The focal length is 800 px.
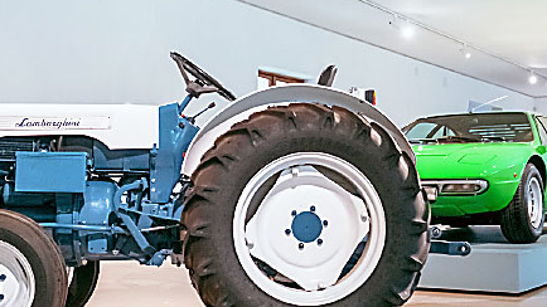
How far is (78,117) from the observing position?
379cm

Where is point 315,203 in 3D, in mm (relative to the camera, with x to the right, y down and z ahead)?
(191, 224, 3590)

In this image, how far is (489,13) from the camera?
1316cm

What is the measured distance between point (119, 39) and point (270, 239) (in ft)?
22.5

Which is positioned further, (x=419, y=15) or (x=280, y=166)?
(x=419, y=15)

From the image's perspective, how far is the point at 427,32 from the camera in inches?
578

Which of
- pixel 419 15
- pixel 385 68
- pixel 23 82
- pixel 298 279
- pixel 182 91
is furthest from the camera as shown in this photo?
pixel 385 68

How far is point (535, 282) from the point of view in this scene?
561 centimetres

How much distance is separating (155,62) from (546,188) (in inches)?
217

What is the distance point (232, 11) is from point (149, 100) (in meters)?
2.32

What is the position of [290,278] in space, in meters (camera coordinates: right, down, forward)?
(0.08, 0.56, 3.54)

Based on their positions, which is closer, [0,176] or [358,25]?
[0,176]

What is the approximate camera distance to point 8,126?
3.76 meters

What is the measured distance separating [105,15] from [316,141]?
22.4 feet

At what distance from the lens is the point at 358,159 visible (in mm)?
3514

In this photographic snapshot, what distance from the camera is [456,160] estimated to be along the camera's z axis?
250 inches

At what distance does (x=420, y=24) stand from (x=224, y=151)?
36.7ft

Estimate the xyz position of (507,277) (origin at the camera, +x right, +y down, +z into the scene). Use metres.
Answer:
(1.61, 0.85, 5.39)

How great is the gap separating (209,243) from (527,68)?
1748 centimetres

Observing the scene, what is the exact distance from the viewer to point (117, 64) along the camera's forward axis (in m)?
9.89

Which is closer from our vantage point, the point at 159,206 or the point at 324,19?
the point at 159,206

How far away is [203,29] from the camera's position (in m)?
11.4

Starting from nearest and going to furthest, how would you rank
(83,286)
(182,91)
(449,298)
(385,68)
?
(83,286), (449,298), (182,91), (385,68)
